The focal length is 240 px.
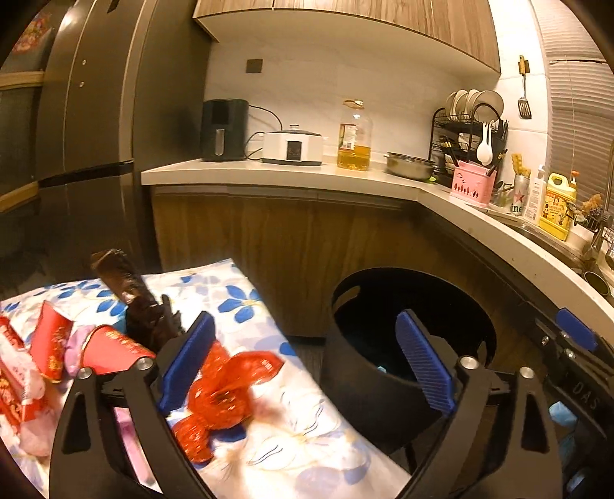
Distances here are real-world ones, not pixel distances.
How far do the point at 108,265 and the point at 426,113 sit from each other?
4.995 ft

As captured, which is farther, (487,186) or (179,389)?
(487,186)

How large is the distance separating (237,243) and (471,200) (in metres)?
0.83

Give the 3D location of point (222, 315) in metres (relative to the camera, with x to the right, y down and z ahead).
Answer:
(-0.129, 0.100, 0.343)

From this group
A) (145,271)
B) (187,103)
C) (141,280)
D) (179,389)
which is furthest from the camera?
(187,103)

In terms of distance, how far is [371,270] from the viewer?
34.4 centimetres

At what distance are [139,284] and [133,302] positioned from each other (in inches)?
0.78

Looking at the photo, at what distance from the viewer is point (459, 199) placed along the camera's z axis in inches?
26.80

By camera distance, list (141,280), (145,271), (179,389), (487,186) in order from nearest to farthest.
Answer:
(179,389) → (141,280) → (487,186) → (145,271)

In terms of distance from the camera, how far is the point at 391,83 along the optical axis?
102.4 centimetres

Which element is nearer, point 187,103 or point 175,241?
point 175,241

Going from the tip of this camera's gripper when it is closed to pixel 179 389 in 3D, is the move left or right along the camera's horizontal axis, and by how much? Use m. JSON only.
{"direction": "left", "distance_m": 0.045}

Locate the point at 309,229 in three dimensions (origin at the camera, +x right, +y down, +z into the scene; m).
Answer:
(0.013, -0.071, 0.797)

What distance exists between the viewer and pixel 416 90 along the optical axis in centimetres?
103.1

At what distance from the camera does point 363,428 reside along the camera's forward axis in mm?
213

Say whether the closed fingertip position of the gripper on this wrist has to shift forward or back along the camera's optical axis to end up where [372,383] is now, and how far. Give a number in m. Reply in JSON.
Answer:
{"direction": "forward", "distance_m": 0.054}

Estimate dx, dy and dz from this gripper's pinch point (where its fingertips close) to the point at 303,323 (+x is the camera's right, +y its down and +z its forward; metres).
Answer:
(-0.007, 0.274, 0.850)

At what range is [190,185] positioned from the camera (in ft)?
2.36

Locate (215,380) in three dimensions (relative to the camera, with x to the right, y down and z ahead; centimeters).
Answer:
(-7.2, 10.4, 15.9)

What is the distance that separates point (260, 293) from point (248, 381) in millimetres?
759

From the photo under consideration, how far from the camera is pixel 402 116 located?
3.629 feet

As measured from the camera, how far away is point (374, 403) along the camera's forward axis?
0.19m

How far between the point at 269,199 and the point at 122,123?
1.905ft

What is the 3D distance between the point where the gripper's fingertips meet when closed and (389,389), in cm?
12.3

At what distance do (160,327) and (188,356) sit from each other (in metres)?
0.16

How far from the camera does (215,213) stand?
76.7cm
